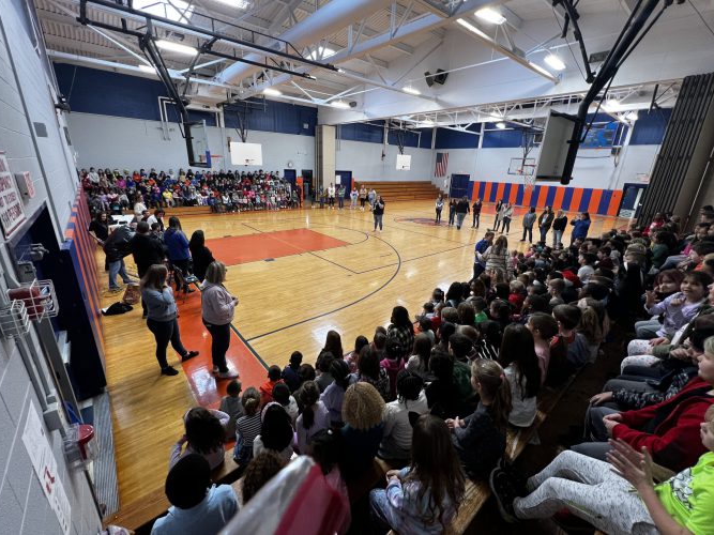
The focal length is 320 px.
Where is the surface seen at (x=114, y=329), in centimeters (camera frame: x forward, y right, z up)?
(497, -370, -94)

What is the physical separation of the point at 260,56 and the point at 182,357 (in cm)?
836

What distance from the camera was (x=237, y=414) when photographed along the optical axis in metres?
2.91

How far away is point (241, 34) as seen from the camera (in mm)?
9729

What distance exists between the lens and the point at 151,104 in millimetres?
15067

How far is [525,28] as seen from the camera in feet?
30.4

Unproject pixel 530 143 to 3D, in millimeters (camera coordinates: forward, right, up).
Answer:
(21179, 11443, 8156)

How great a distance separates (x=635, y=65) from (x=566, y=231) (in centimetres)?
781

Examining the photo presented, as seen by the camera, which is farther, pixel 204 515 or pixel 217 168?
pixel 217 168

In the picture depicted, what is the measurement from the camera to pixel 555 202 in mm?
21408

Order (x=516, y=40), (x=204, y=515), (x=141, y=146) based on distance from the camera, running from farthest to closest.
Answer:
(x=141, y=146)
(x=516, y=40)
(x=204, y=515)

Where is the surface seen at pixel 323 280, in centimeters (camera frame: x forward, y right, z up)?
(720, -74, -30)

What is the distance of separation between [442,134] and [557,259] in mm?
24025

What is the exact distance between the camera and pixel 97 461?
2808mm

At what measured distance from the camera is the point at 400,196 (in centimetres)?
2520

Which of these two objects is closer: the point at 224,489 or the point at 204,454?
the point at 224,489

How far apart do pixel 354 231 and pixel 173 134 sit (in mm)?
10663

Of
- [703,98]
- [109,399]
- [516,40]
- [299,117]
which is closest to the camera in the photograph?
[109,399]

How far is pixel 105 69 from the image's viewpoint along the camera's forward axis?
44.4ft

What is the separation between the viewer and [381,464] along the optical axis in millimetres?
2219

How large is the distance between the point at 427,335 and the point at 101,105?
17.5 meters

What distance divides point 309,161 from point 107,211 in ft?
39.4

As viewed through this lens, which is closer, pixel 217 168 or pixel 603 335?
pixel 603 335
